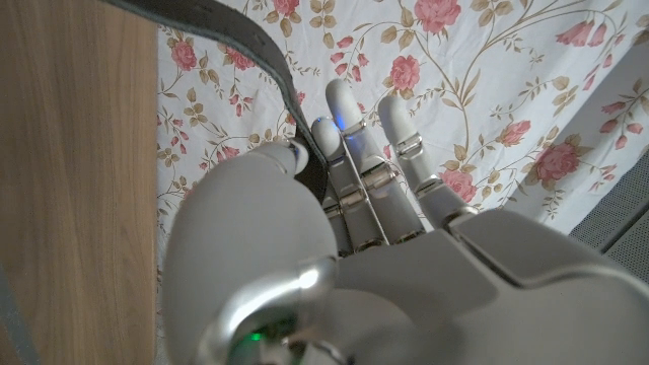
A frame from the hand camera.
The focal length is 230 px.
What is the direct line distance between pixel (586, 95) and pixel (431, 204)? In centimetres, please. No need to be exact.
Roughly 46 centimetres.
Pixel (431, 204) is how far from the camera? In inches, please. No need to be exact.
About 4 inches from the camera.
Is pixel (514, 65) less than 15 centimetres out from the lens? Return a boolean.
false
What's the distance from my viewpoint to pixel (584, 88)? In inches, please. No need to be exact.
It's about 14 inches away.
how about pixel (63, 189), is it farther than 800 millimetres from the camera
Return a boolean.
false
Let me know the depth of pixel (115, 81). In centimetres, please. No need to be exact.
It's 37 centimetres away.
